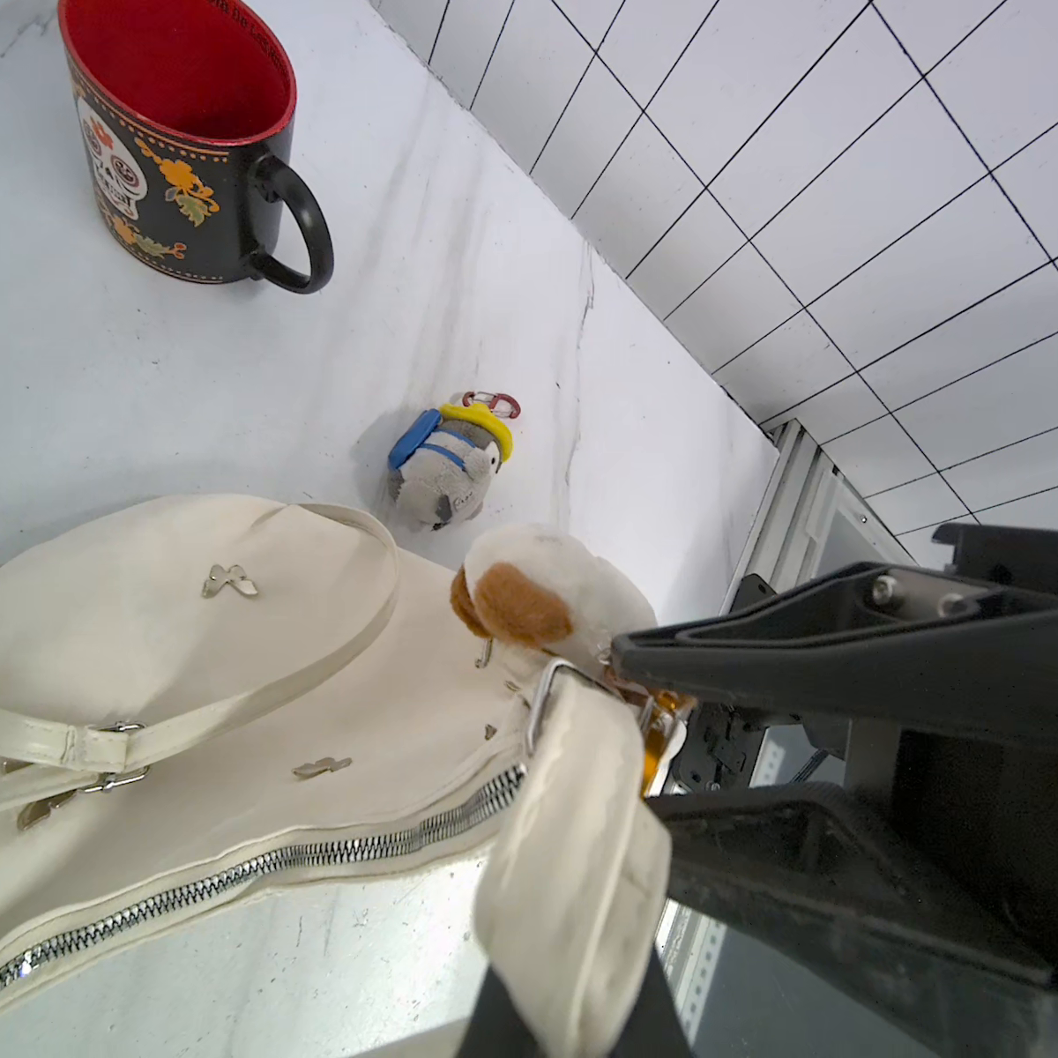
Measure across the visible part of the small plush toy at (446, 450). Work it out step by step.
Physical size ≈ 6.2 cm
Edges: (408, 429), (493, 477)
Size in the image = √((493 − 408)² + (477 − 429)²) = 98 px
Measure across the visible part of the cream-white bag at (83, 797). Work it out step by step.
Physical size ≈ 16.9 cm
Edges: (0, 567), (136, 941)
Size in the image = √((136 − 0)² + (941 − 567)²) = 398 px
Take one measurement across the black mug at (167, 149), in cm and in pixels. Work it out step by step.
Physical size ≈ 10.5 cm
Edges: (91, 167), (293, 122)
Size in the image = √((293 − 91)² + (167 − 122)²) = 207 px
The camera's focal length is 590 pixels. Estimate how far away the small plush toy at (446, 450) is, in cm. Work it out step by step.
Depth = focal length × physical size / size in the image = 590 × 6.2 / 98 = 37.3 cm
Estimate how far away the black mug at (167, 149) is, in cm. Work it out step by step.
Depth = focal length × physical size / size in the image = 590 × 10.5 / 207 = 29.9 cm
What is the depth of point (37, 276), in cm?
32.9
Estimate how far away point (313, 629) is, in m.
0.31
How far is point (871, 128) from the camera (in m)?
0.44
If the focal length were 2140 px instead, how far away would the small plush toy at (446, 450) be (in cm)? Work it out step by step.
Depth = focal length × physical size / size in the image = 2140 × 6.2 / 98 = 135.4 cm
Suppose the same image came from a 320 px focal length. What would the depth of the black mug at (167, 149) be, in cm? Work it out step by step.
Depth = focal length × physical size / size in the image = 320 × 10.5 / 207 = 16.2 cm
